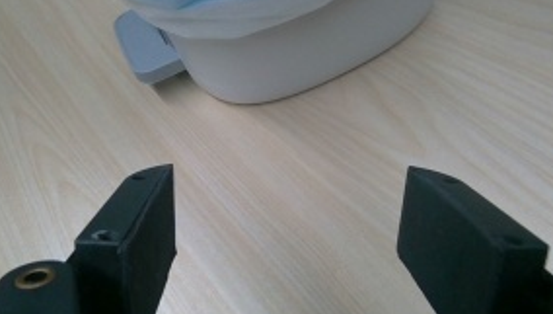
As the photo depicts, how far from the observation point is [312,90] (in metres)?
0.268

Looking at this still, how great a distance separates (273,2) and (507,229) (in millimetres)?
138

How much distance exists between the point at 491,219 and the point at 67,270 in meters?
0.073

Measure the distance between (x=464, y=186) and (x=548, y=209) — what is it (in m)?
0.150

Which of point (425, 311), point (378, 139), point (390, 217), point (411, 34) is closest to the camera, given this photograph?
point (425, 311)

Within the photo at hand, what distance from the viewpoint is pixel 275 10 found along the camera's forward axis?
18.5 centimetres

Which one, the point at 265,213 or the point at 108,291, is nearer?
the point at 108,291

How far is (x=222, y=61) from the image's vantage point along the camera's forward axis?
0.753ft

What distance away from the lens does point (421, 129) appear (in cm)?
24.3

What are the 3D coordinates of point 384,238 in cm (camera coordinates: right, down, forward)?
(5.3, 4.1, 21.5)

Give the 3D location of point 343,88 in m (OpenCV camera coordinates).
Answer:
(0.041, -0.042, 0.266)

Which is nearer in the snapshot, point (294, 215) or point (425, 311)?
point (425, 311)

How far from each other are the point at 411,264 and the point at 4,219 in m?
0.253

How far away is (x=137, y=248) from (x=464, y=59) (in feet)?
0.817

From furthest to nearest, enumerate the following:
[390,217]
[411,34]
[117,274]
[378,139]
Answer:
1. [411,34]
2. [378,139]
3. [390,217]
4. [117,274]

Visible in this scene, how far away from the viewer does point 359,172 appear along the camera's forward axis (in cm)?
23.5

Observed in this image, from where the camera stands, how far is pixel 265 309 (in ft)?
0.672

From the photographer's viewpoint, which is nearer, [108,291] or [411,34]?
[108,291]

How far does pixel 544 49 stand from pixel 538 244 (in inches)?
9.20

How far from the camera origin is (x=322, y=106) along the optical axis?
26.1 centimetres

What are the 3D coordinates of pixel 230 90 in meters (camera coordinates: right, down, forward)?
(-0.028, -0.040, 0.255)

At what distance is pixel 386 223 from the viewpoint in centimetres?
21.9

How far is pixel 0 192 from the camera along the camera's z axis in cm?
26.4
